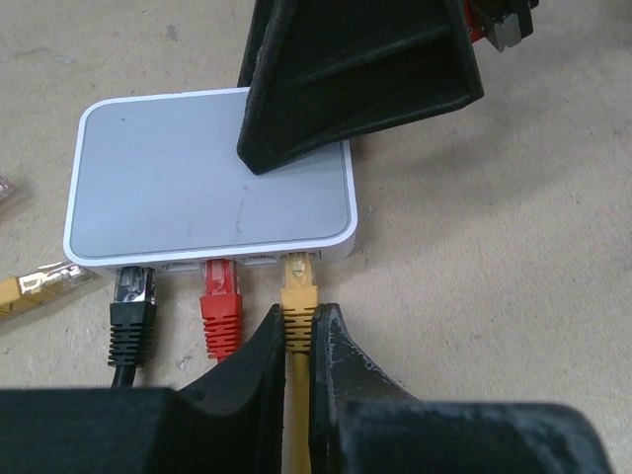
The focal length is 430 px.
Straight-line distance, the red plug at pixel [221, 296] to the yellow plug at pixel [298, 288]: 3 cm.
Of the point at [593, 190] and the yellow plug at pixel [298, 288], the one in front from the camera's view is the yellow plug at pixel [298, 288].
The camera's distance to the switch at pixel [201, 188] comes out to 15 cm.
Of the point at [219, 367] and the red plug at pixel [221, 296], the one with the larger depth is the red plug at pixel [221, 296].
In this image, the depth of the point at [374, 343] is roughly 15 cm.
Seen from the camera, of the point at [371, 34] and the point at [289, 295] the further one is the point at [289, 295].
